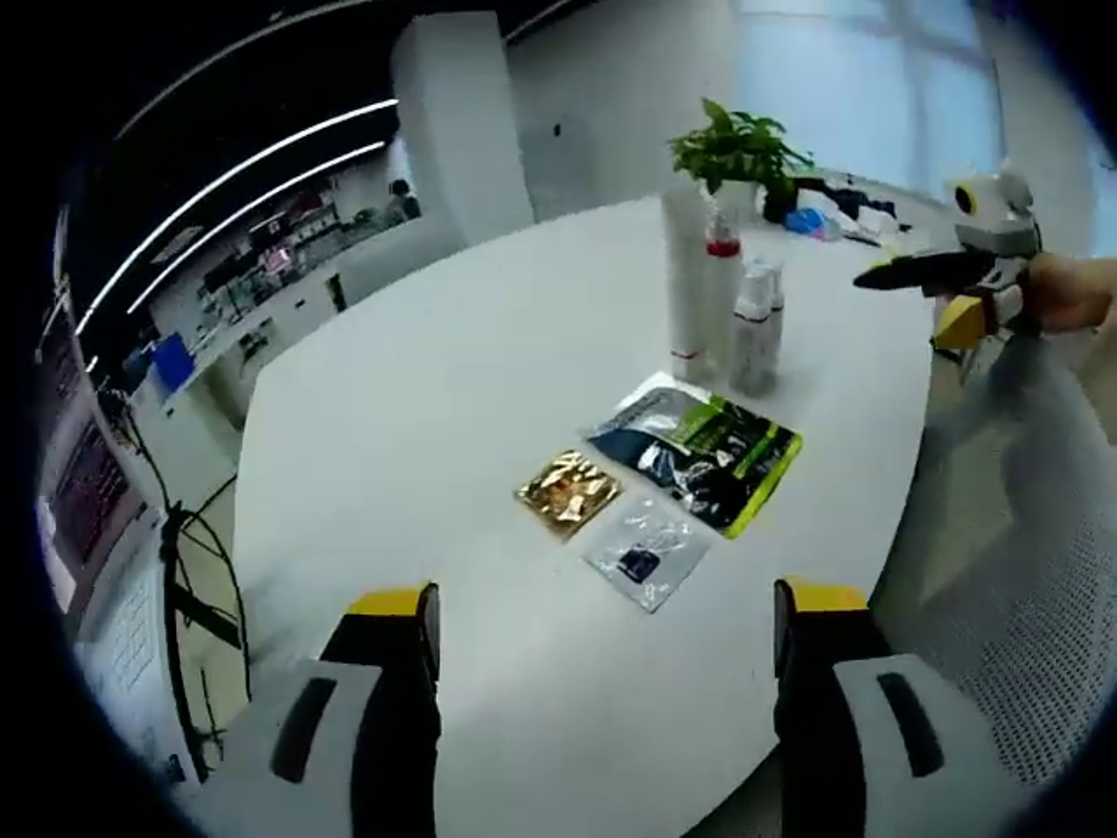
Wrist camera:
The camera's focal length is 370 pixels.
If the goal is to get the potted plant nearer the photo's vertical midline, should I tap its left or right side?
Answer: right
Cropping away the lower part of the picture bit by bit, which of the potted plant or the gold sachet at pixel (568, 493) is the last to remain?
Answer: the potted plant
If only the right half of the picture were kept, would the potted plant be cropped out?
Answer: no
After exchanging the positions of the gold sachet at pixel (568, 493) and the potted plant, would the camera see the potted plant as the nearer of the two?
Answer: yes
